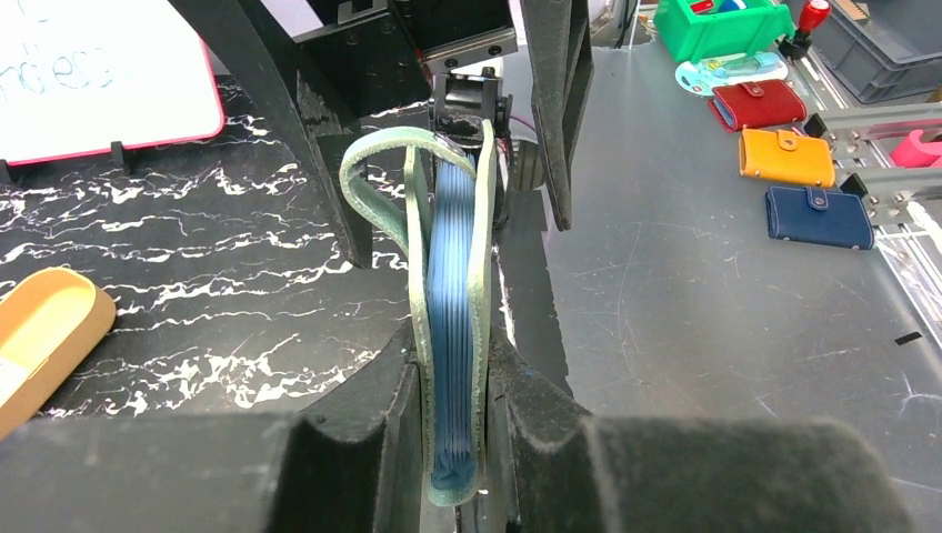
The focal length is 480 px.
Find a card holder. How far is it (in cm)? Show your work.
Position in the image: (783, 156)
Edges: (740, 149), (833, 163)
Size in pixels = sqrt((833 - 740)^2 + (163 - 149)^2) = 94 px
True size ≈ 11.5 cm
Depth = focal length * true size / size in pixels = 480 * 11.5 / 94 = 58.7 cm
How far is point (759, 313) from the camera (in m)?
0.520
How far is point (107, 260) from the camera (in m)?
0.581
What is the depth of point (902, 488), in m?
0.429
